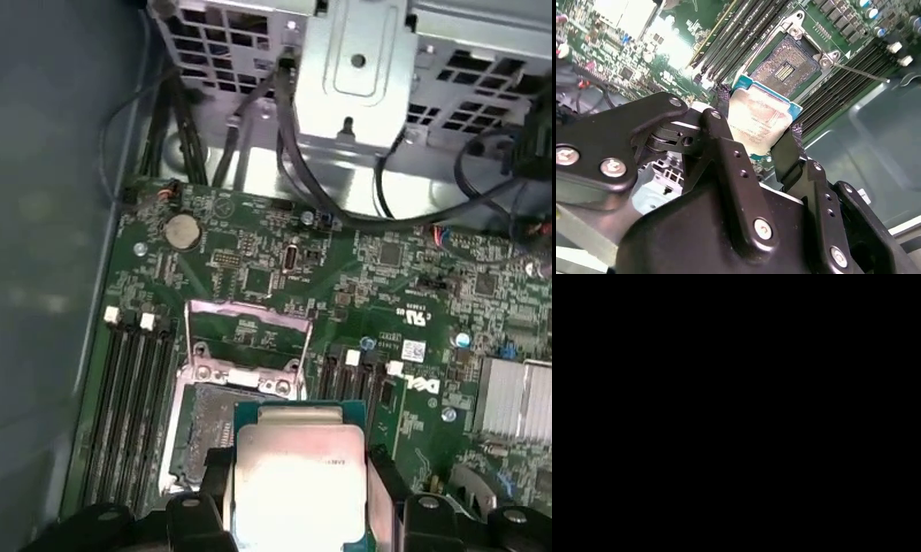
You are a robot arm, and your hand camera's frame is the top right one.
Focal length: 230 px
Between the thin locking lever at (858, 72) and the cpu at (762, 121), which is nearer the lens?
The cpu is in front.
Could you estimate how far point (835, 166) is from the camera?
Around 238 mm.
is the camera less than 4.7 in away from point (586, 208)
yep
